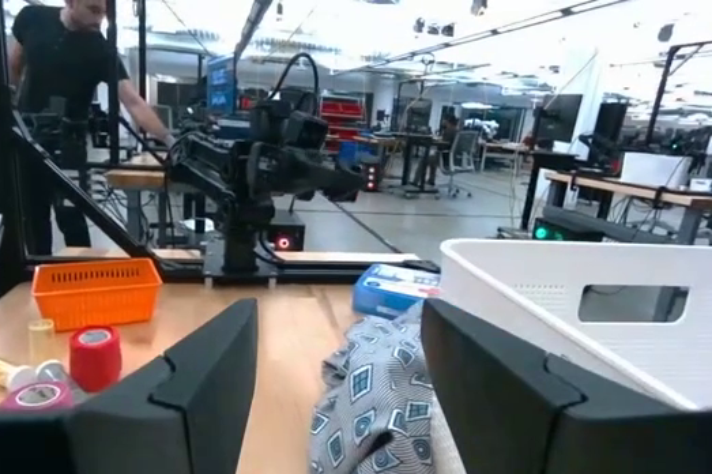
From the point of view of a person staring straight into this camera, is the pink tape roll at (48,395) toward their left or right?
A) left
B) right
B
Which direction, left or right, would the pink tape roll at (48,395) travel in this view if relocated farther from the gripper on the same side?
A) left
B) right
A
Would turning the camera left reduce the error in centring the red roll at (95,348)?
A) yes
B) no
A
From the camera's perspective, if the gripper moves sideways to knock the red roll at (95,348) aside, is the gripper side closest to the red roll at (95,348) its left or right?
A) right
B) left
B
